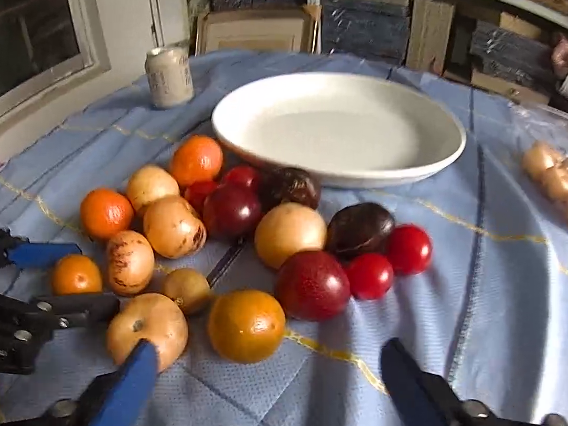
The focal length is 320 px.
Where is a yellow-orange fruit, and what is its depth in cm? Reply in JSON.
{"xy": [247, 325], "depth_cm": 14.5}
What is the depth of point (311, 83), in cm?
37.7
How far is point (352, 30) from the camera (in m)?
1.106
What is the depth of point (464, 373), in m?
0.148
